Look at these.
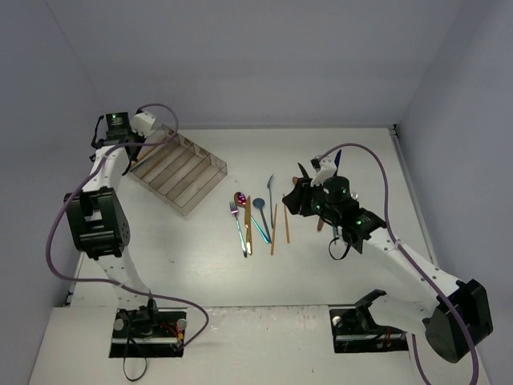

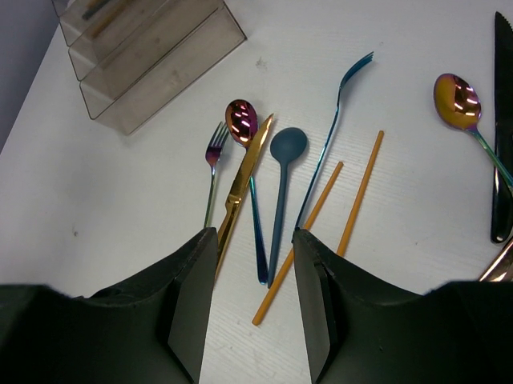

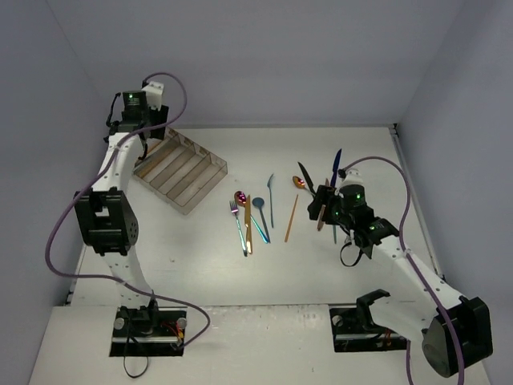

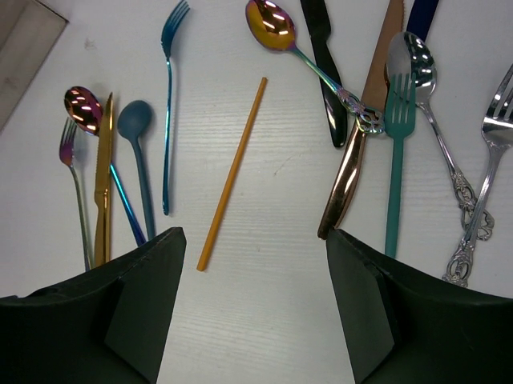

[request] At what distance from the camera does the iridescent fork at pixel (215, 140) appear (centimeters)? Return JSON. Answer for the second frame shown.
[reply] {"answer_cm": 37.9}
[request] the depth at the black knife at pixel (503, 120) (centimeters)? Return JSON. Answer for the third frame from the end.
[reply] {"answer_cm": 26.7}
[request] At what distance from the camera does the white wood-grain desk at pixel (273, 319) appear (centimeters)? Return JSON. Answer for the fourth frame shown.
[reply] {"answer_cm": 27.0}
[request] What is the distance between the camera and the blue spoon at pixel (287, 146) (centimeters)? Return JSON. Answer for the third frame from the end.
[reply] {"answer_cm": 34.0}
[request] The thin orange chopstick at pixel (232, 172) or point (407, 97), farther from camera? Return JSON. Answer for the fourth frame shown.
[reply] {"answer": "thin orange chopstick at pixel (232, 172)"}
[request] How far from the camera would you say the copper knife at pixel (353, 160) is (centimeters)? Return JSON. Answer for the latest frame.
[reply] {"answer_cm": 25.3}
